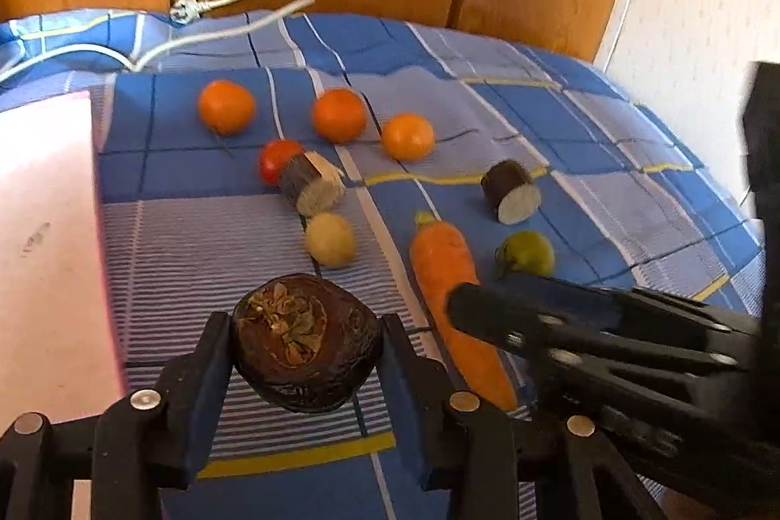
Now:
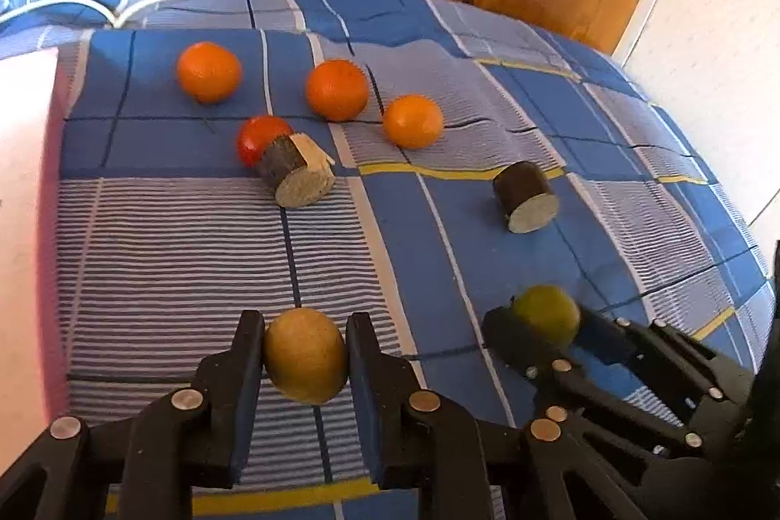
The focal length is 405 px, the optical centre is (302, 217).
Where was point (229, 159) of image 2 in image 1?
[252, 179]
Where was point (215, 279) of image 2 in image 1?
[251, 276]
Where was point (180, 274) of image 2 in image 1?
[220, 274]
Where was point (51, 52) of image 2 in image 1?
[82, 94]
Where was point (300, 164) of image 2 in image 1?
[315, 175]
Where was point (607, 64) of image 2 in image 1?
[588, 71]
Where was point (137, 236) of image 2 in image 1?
[178, 246]
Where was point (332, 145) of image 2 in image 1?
[339, 162]
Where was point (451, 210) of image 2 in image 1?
[448, 209]
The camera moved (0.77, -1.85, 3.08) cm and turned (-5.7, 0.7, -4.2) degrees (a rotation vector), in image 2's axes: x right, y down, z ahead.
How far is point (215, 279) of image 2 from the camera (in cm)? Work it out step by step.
In image 1: (251, 276)
Lens distortion: small
With the camera's turn undone = (251, 276) rotated by (5.7, -0.7, 4.2) degrees = (244, 231)
Parallax in y = 231 - 279 = -48 px
Pixels from centre = 231 - 217 = 14 px
Depth = (focal length * move down - pixels from centre * move ahead) / parallax = (405 * (-1.85) - 14 * 3.08) / (-48) = (-749.25 - 43.12) / (-48) = -792.37 / (-48) = 16.5 cm
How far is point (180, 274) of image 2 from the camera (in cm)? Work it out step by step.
In image 1: (220, 274)
Lens distortion: small
With the camera's turn undone = (220, 274) rotated by (5.7, -0.7, 4.2) degrees = (213, 227)
Parallax in y = 227 - 274 = -47 px
Pixels from centre = 227 - 217 = 10 px
Depth = (focal length * move down - pixels from centre * move ahead) / parallax = (405 * (-1.85) - 10 * 3.08) / (-47) = (-749.25 - 30.8) / (-47) = -780.05 / (-47) = 16.6 cm
